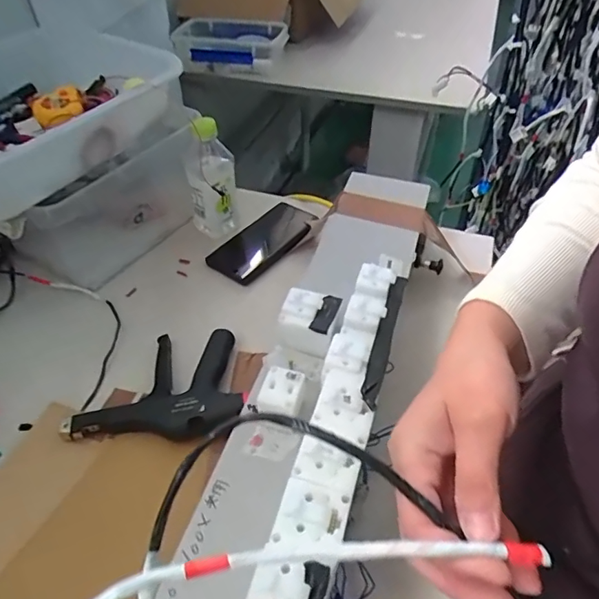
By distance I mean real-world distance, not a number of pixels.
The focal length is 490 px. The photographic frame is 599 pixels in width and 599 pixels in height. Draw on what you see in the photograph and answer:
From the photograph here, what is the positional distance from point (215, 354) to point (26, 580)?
25.2cm

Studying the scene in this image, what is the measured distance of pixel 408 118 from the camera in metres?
1.159

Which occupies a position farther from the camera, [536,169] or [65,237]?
[536,169]

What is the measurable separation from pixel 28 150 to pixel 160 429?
29.3cm

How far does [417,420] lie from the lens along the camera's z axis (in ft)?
0.837

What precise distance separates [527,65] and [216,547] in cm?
97.0

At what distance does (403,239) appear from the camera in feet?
1.942

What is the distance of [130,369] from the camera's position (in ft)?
1.789

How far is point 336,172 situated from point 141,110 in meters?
2.235

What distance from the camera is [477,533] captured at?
0.226 meters

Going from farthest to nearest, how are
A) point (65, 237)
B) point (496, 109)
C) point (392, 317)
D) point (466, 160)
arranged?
point (466, 160)
point (496, 109)
point (65, 237)
point (392, 317)

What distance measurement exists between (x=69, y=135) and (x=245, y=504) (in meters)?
0.383

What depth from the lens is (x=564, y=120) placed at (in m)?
0.936

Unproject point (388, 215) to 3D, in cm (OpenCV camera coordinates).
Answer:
(11.4, -10.8, 62.0)

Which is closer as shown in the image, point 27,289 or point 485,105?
point 27,289

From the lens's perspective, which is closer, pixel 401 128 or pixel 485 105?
pixel 485 105

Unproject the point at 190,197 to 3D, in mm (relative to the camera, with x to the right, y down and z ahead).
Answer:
(-157, -147, 700)

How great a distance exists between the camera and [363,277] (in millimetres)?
459

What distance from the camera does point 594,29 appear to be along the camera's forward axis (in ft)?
2.778

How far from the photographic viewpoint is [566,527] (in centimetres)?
30.5

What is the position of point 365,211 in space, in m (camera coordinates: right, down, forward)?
(0.086, -0.114, 0.626)

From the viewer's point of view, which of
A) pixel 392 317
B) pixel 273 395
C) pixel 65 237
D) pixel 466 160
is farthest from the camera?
pixel 466 160

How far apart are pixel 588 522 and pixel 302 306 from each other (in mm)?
261
